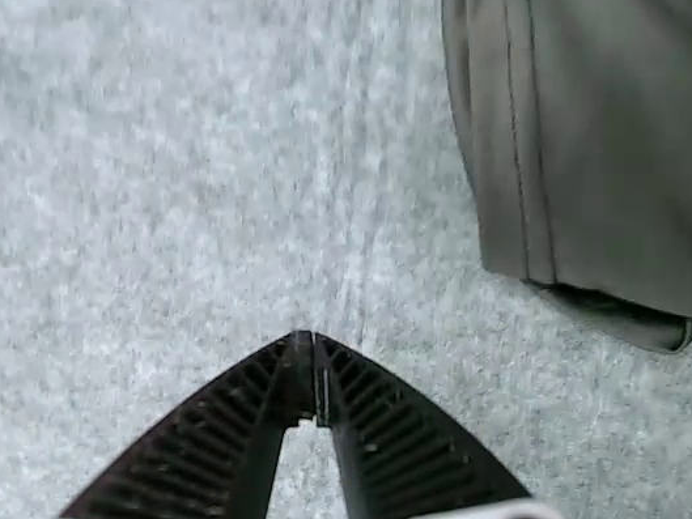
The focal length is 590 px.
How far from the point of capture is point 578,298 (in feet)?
0.630

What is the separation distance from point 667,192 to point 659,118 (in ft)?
0.069

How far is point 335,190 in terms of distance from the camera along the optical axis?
0.645 ft

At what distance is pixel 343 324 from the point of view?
20.5 centimetres

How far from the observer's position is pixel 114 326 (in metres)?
0.215

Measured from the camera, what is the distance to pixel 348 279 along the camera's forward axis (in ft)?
0.662

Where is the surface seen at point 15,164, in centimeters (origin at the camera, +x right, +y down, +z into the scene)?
(-11.6, -3.3, 20.7)

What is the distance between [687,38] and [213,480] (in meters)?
0.166

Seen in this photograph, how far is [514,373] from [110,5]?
180 millimetres

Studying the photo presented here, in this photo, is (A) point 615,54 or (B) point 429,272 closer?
(A) point 615,54

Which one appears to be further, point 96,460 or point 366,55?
point 96,460

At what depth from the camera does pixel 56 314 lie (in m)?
0.217

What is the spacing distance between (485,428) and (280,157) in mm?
116

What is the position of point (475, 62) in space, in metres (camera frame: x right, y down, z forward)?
(0.038, -0.058, 0.175)

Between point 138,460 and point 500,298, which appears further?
point 500,298

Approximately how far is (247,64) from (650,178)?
4.99 inches

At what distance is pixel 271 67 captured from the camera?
191mm

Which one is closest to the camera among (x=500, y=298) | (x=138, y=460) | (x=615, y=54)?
(x=138, y=460)

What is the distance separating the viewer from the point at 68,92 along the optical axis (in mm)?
200

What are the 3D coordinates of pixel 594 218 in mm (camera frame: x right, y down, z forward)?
(72, -12, 173)

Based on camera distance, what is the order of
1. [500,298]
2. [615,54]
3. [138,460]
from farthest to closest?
[500,298], [615,54], [138,460]

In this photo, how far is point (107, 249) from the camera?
0.688 ft

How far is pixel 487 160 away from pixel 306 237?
0.064m
